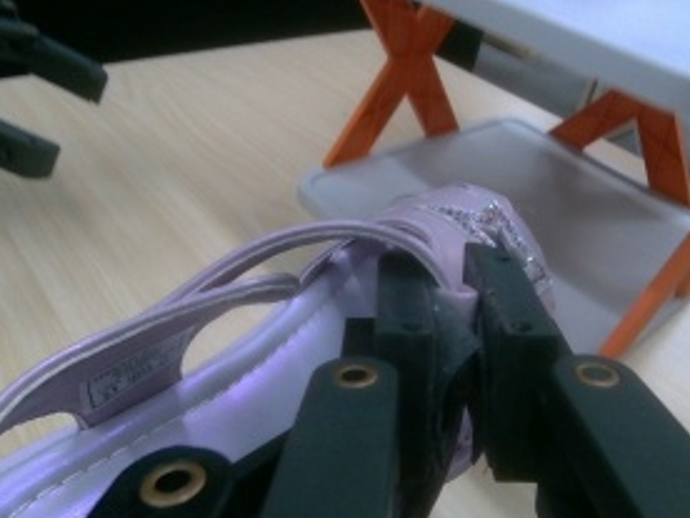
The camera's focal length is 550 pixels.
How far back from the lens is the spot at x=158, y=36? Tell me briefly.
The spot at x=158, y=36 sits 738 mm from the camera.
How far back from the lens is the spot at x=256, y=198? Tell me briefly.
The spot at x=256, y=198 sits 385 mm from the camera.
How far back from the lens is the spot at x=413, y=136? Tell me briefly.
The spot at x=413, y=136 sits 473 mm from the camera.
